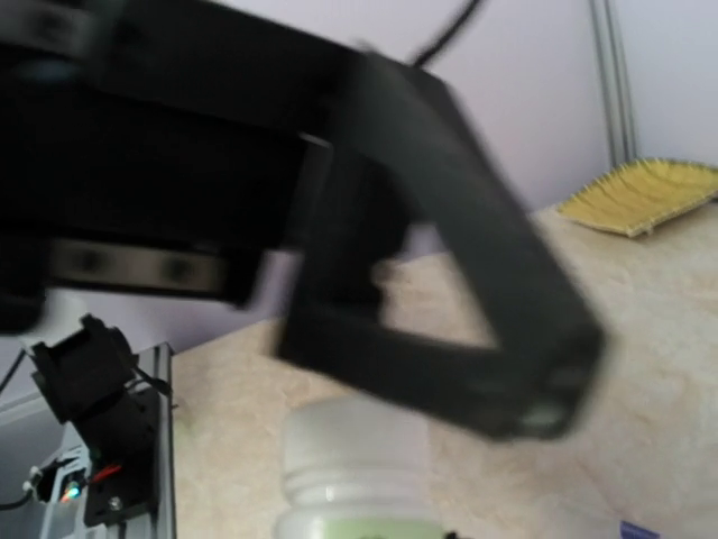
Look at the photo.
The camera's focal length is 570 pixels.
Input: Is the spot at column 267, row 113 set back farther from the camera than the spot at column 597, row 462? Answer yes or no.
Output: No
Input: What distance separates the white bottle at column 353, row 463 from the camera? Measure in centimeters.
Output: Looks like 8 cm.
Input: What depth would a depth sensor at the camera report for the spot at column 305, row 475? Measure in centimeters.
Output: Depth: 8 cm.
